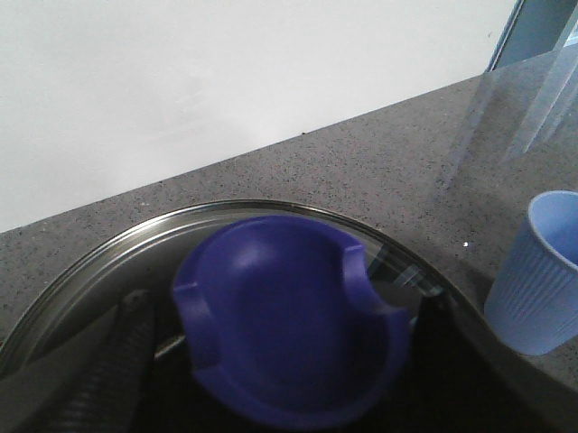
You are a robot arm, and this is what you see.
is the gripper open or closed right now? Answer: It looks open, with the dark blurry fingers spread apart at the bottom of the view.
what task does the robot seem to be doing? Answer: grasping or placing an object
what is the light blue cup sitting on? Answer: the grey speckled countertop
